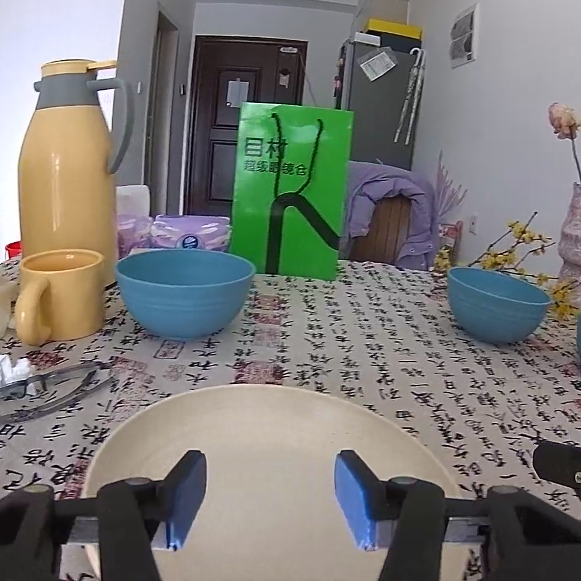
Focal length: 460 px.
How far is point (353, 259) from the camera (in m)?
1.35
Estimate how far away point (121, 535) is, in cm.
7.5
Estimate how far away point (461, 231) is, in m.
2.15
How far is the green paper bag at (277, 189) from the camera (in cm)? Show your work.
True size ≈ 16.8 cm
Edge pixels: (235, 185), (344, 196)
Apparent size = sqrt((344 - 235)^2 + (196 - 185)^2) = 110 px
Depth = focal length * true size / apparent size = 460 * 16.8 / 110 = 70.3 cm
